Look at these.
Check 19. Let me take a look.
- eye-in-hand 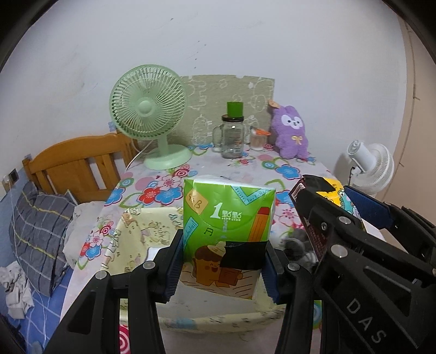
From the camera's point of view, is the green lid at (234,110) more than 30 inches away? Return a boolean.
false
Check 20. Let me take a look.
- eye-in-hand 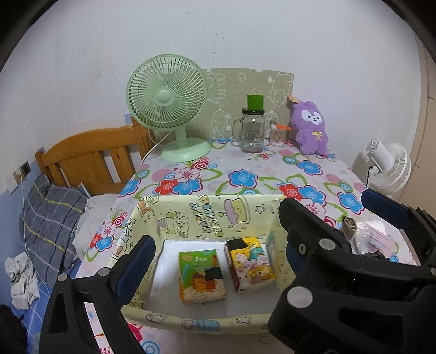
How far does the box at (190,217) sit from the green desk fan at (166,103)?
approximately 11.7 inches
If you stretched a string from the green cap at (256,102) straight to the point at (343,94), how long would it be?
approximately 18.5 inches
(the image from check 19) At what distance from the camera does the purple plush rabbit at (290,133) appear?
approximately 21.4 inches
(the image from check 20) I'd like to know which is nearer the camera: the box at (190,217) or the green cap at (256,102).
the box
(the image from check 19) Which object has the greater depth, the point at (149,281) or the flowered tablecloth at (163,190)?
the flowered tablecloth at (163,190)
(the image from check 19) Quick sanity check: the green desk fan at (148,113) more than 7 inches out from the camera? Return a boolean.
true
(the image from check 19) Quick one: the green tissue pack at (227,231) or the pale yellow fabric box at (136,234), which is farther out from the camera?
the pale yellow fabric box
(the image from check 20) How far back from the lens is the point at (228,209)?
approximately 8.5 inches
